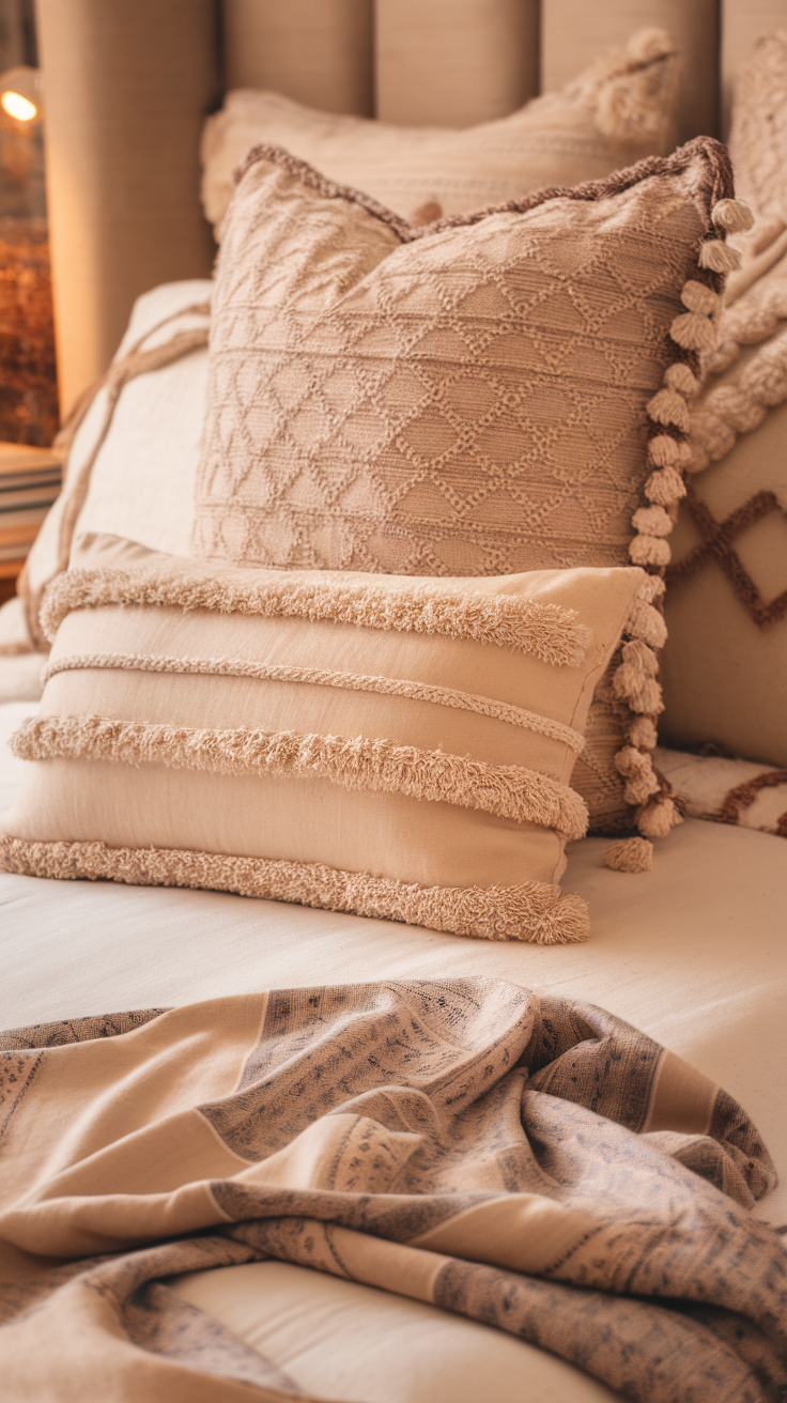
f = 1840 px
Q: Looking at this photo, is the point at (605, 813) or the point at (715, 981) farther from where the picture was taken?
A: The point at (605, 813).
Q: Give me the range from the camera to the diamond pattern pillow near (471, 396). Roughly is fine.
A: About 1.7 m.
Q: Tell me the distance from the camera to the point at (185, 761). Roughly is fine.
A: About 1.6 m.
